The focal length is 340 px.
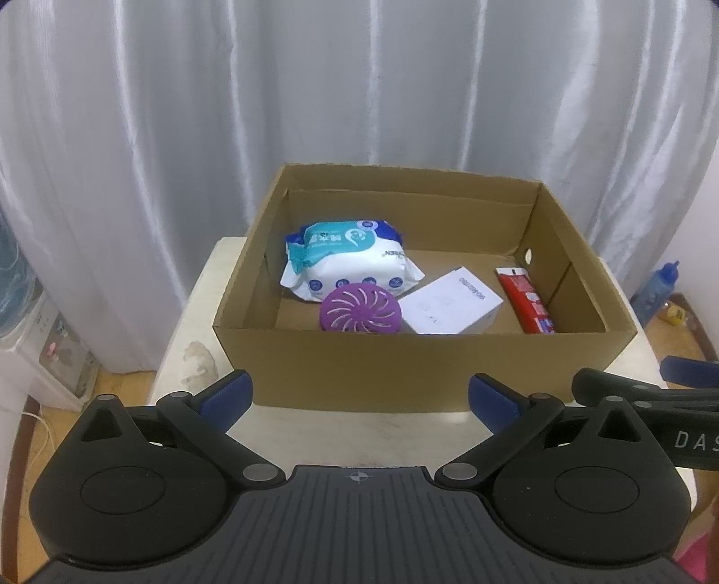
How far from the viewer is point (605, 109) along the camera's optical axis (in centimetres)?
37.1

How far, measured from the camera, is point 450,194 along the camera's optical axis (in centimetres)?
34.7

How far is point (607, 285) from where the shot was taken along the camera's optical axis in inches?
8.64

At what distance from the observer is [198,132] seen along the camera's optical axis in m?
0.41

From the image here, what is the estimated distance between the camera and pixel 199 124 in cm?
40.5

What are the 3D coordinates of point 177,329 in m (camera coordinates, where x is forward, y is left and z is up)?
(0.316, 0.192, -0.036)

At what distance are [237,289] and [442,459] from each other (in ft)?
0.65

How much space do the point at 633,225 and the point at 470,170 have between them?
0.42 m

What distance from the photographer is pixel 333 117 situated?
38.3cm

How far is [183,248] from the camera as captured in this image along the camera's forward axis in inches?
19.59

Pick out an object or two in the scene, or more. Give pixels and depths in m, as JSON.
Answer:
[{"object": "open box", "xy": [423, 364], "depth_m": 0.204}, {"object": "swirl-slotted lid", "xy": [361, 310], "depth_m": 0.268}, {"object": "flat white carton", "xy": [452, 306], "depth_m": 0.292}, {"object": "pale grey curtain", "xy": [180, 135], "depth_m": 0.393}, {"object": "red toothpaste tube", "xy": [526, 299], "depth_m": 0.326}, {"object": "cream-white table", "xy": [198, 324], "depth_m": 0.322}]

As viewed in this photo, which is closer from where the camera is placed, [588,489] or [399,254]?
[588,489]

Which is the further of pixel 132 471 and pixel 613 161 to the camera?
pixel 613 161

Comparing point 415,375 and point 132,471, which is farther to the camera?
point 415,375

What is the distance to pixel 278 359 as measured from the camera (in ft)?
0.67

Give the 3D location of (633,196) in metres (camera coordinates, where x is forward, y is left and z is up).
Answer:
(0.514, -0.575, 0.208)

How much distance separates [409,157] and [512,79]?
0.20 metres

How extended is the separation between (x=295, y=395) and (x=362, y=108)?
335mm
